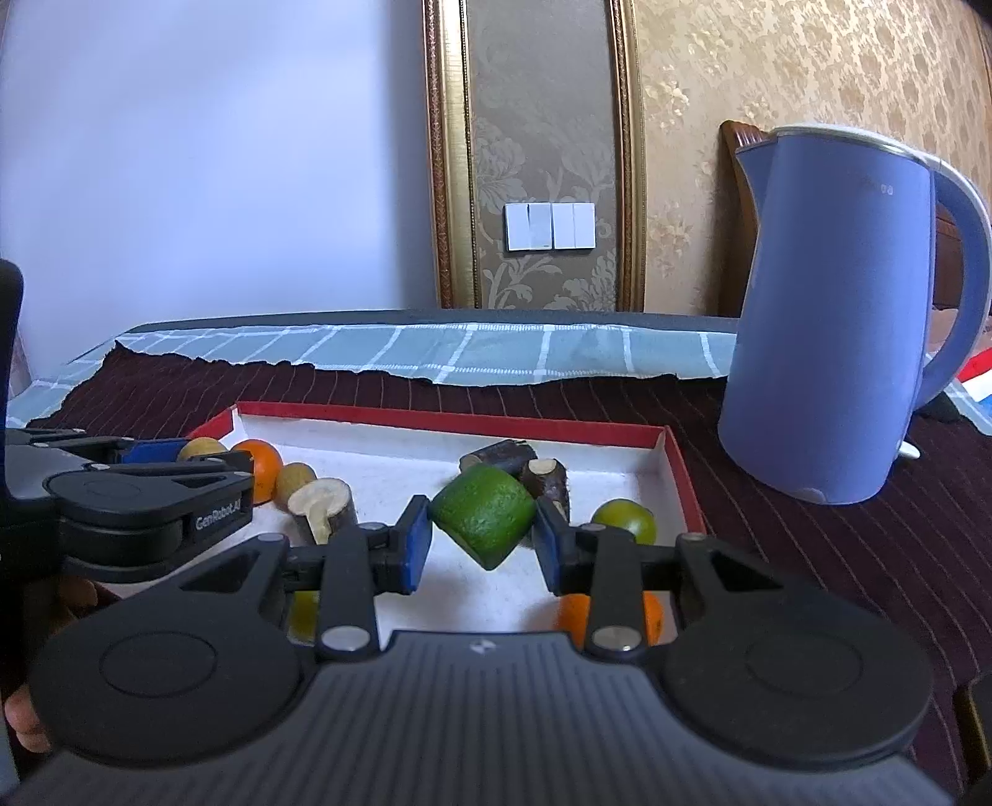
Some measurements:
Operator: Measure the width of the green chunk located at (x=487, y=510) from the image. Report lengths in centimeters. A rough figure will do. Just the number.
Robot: 3
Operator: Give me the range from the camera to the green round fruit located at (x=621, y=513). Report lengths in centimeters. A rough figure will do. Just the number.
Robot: 21
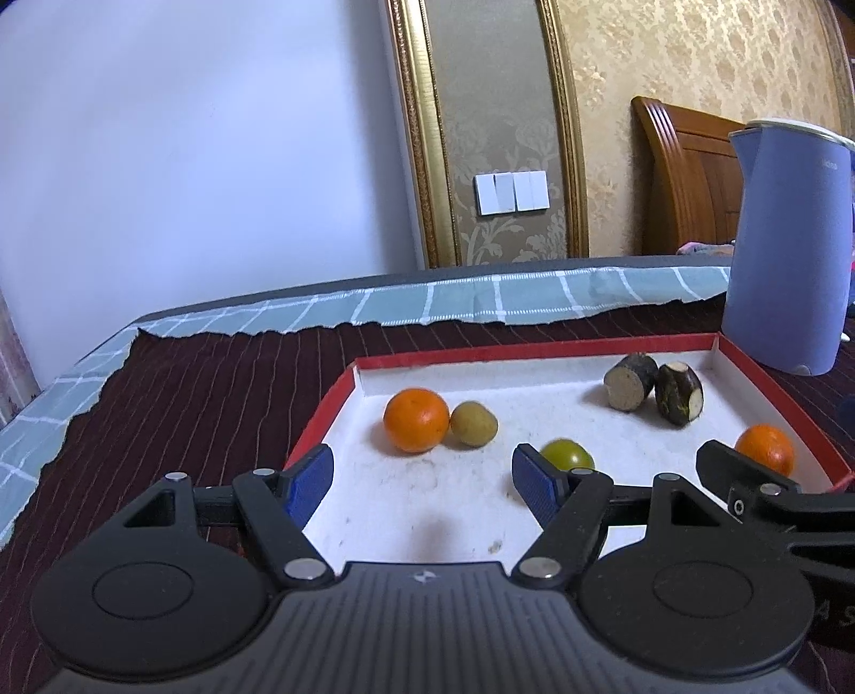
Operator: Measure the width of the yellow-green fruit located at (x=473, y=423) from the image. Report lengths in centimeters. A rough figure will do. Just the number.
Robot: 3
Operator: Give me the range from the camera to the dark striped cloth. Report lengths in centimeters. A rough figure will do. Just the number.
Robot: 35
